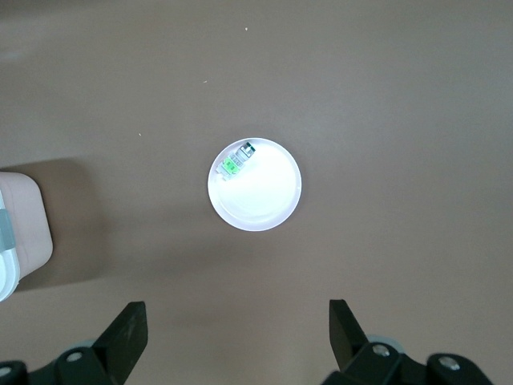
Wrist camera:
Operator: the pink round dish @ (264, 201) how wide
Report lengths in inches. A rough figure will do.
Robot: Roughly 7 inches.
Operator: How far into the scene is the pink round dish @ (264, 201), counting from the camera, in inches? A rough figure will do.
Robot: Roughly 25 inches.
